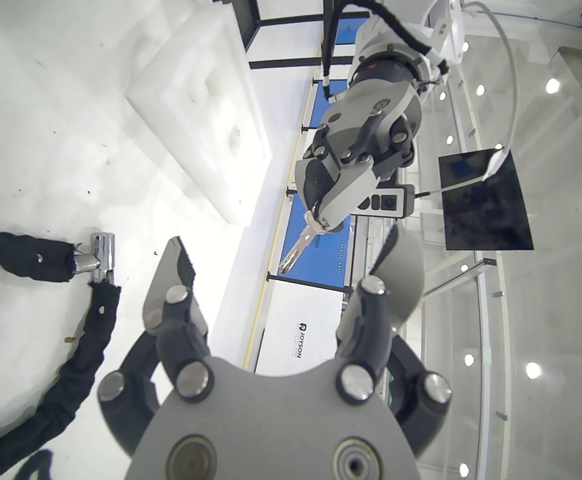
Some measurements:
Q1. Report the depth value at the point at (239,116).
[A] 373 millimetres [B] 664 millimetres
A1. [A] 373 millimetres

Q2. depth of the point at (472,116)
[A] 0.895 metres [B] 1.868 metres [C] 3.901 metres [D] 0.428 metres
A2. [C] 3.901 metres

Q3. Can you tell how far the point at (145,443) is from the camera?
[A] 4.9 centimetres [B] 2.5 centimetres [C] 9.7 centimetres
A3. [A] 4.9 centimetres

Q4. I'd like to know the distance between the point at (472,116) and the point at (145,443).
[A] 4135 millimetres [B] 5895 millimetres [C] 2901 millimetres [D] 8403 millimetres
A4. [B] 5895 millimetres

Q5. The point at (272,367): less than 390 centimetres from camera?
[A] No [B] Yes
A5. [B] Yes

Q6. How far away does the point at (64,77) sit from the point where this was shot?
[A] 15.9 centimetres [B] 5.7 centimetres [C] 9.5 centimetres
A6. [A] 15.9 centimetres

